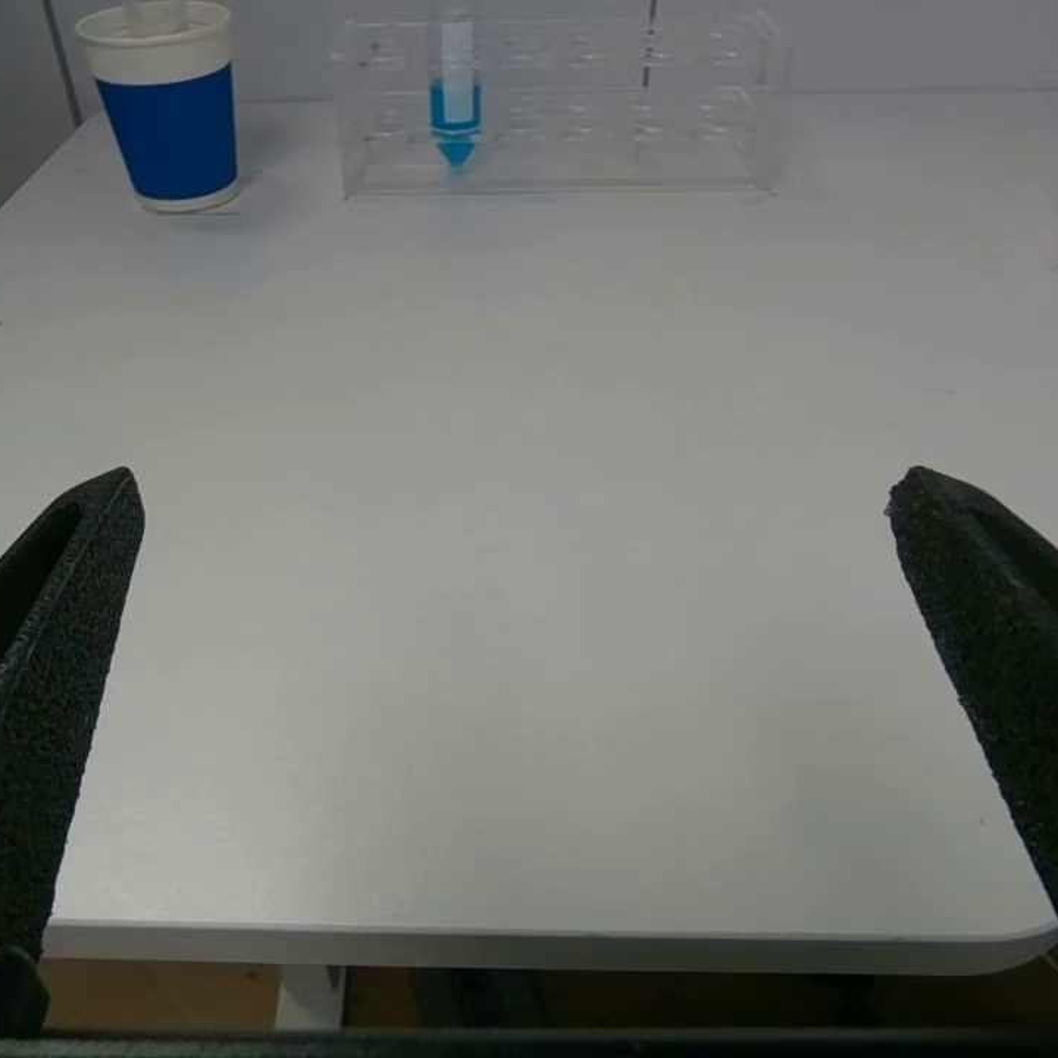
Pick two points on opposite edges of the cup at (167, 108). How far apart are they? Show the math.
Physical size ≈ 6.5 cm
Opposite edges: (108, 114), (232, 102)
Size in pixels = √((232 - 108)² + (114 - 102)²) = 125 px
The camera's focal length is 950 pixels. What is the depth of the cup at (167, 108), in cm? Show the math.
Distance = focal length · physical size / size in pixels = 950 · 6.5 / 125 = 49.4 cm
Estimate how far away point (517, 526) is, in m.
0.319
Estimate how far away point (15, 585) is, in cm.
9.8
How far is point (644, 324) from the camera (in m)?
0.420
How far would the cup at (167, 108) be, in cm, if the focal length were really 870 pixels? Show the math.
Distance = focal length · physical size / size in pixels = 870 · 6.5 / 125 = 45.2 cm
